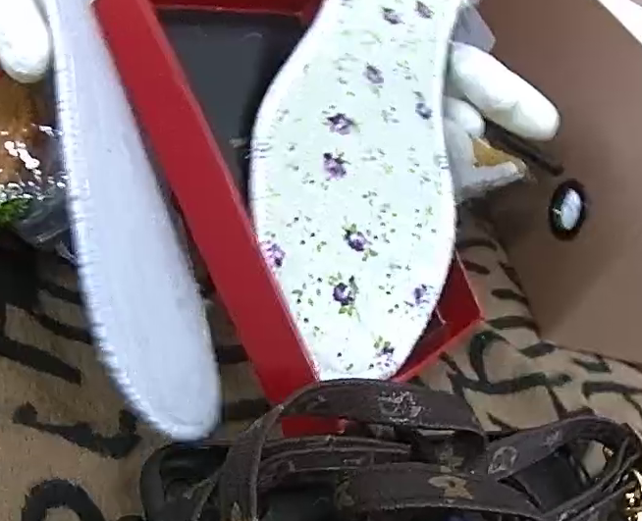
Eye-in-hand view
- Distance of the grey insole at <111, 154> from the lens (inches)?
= 6.5
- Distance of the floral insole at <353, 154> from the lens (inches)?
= 9.2
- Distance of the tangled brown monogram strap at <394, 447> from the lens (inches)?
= 6.0
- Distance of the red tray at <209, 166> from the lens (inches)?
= 7.2
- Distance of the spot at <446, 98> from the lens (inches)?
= 11.6
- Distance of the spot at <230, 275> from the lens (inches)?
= 7.4
